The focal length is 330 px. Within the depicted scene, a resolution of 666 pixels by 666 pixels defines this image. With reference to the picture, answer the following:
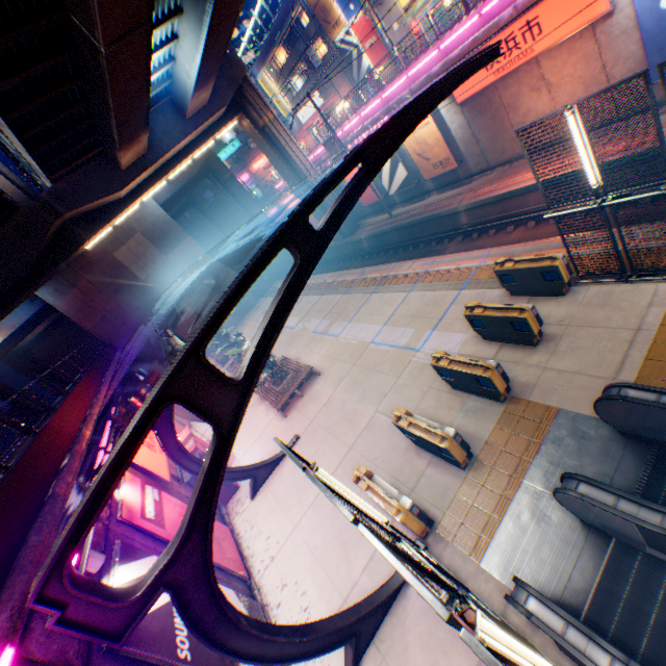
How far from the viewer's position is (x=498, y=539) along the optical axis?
681cm

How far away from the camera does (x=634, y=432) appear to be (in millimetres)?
6434

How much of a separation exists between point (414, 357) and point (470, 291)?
346 cm

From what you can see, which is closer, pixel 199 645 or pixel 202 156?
pixel 199 645

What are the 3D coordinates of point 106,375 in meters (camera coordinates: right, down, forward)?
(-13.08, 2.44, 19.25)

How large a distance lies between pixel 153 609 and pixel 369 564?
4.73 metres

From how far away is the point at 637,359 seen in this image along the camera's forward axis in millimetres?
7438

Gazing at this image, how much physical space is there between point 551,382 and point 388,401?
5.04 m

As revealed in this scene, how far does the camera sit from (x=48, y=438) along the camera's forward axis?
928 cm

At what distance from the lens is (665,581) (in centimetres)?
505

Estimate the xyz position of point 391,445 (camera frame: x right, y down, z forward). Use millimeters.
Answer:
(1821, 3497, 10312)

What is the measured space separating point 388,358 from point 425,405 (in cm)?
328

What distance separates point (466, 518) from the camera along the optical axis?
7.48m

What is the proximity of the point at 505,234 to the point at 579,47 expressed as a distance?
24.0 feet

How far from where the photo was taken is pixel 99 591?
4.52 meters

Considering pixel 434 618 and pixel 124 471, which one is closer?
pixel 124 471

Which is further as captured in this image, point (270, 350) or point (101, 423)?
point (101, 423)

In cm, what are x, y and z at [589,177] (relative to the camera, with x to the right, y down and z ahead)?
(591, -359, 768)

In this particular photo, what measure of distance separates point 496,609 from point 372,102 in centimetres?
2473

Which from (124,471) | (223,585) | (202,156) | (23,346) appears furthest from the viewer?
(23,346)

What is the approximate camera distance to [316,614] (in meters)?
8.22

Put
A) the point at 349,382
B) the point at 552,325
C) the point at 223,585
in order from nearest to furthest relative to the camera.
the point at 223,585 < the point at 552,325 < the point at 349,382

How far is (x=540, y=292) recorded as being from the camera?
1042cm
